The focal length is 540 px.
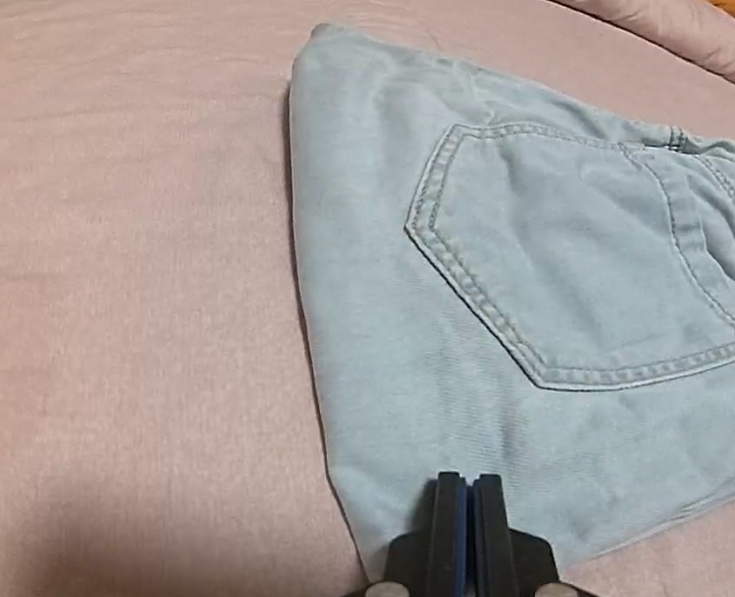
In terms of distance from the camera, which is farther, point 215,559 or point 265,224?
point 265,224

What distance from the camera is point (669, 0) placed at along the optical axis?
0.492 m

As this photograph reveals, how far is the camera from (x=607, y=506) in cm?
11.5

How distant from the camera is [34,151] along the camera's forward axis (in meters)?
0.174

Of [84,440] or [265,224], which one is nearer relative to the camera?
[84,440]

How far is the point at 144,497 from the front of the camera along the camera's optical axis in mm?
108

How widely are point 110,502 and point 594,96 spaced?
344mm

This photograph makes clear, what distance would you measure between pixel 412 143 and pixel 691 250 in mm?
114

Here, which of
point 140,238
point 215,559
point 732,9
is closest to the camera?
point 215,559

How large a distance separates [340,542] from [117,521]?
0.168 feet

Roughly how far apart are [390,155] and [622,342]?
0.318 ft

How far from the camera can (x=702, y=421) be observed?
13.2cm

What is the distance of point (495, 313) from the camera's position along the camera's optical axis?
0.143 meters

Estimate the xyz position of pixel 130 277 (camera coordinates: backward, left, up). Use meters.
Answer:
(-0.145, 0.069, 0.008)

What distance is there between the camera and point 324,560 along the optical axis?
4.19 inches

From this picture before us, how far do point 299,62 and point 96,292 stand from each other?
13.1 centimetres

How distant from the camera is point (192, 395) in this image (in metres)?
0.127

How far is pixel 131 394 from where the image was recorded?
0.124 m

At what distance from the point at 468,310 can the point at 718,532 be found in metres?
0.101

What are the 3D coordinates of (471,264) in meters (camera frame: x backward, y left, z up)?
(-0.152, -0.029, 0.010)

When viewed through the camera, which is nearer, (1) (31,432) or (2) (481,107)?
(1) (31,432)

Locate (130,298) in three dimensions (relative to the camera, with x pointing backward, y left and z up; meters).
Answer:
(-0.141, 0.067, 0.002)

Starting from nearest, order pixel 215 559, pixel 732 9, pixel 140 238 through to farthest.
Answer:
1. pixel 215 559
2. pixel 140 238
3. pixel 732 9
